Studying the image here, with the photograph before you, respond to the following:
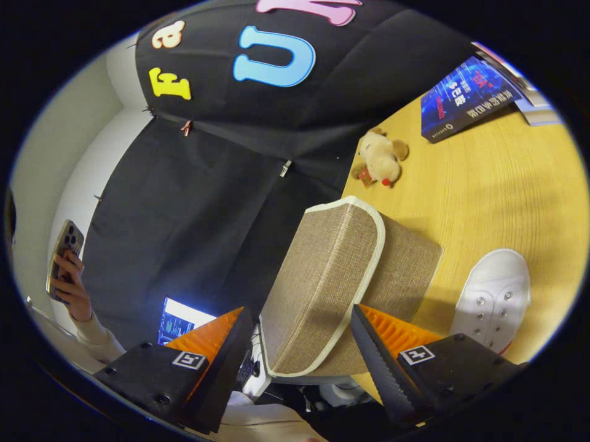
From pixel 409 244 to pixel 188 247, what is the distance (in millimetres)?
1050

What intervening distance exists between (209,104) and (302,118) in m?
0.558

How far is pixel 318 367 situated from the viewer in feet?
0.610

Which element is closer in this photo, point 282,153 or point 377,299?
point 377,299

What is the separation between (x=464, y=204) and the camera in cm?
22.2

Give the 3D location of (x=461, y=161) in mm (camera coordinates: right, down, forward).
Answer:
(282, -122, 244)

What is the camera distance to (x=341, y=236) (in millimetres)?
191

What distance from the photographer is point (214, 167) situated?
1.105 meters

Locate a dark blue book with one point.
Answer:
[466, 98]

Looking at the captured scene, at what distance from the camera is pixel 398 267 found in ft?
0.694

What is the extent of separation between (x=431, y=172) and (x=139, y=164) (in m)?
1.577

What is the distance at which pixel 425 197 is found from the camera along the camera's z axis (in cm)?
31.7

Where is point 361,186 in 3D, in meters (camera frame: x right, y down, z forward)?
(0.210, -0.129, 0.613)

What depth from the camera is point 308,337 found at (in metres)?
0.179

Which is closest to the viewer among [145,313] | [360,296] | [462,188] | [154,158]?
[360,296]

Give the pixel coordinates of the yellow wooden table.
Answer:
(518,183)

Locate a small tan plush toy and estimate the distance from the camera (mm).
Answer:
[380,158], 433 mm

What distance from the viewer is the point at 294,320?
0.187 metres

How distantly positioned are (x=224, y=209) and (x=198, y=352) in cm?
105.2

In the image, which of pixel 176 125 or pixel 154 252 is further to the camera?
pixel 176 125
